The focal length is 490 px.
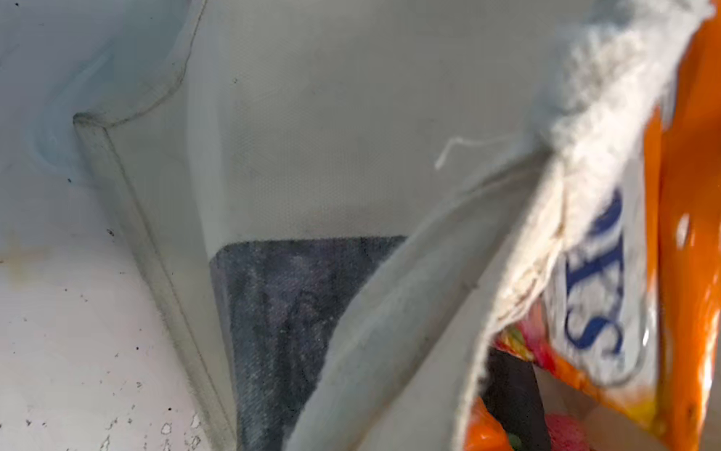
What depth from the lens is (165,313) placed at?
274mm

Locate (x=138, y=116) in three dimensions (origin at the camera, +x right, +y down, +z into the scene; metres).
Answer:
(-0.120, -0.054, 0.296)

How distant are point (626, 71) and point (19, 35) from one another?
1.020 ft

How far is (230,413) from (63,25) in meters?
0.213

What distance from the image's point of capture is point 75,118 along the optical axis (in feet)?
0.928

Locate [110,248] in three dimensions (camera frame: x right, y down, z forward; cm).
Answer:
(-12.7, 1.3, 27.3)

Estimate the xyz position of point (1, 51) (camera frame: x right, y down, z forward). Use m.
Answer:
(-0.175, -0.079, 0.278)

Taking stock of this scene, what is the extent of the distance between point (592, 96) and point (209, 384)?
258mm

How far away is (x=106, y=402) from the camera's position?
0.828 ft

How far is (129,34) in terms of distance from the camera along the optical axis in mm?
307

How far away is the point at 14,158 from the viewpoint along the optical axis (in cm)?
26.7

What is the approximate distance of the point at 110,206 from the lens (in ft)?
0.911

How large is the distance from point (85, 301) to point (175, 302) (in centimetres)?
4.0

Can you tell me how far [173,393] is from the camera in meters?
0.265

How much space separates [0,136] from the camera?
0.877 feet

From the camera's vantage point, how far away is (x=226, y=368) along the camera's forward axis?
27.8 cm
